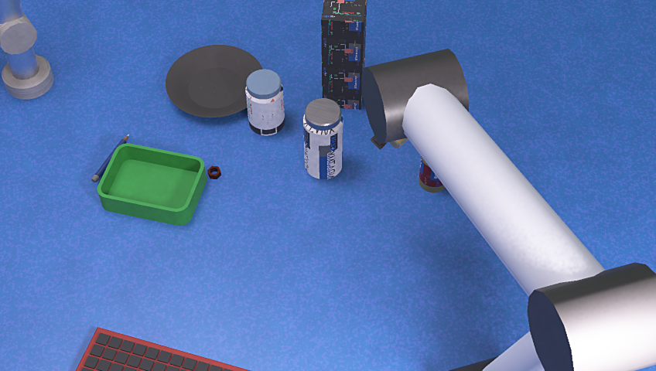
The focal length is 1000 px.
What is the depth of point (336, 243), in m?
1.540
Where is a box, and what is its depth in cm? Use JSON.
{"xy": [343, 51], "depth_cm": 159.5}
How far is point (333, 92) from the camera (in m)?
1.676
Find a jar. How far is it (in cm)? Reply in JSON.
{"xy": [322, 138], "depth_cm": 152.6}
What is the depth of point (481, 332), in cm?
144.6
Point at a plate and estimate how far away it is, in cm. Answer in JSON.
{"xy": [211, 80], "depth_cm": 174.1}
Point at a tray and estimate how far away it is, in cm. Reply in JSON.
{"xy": [152, 184], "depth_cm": 160.7}
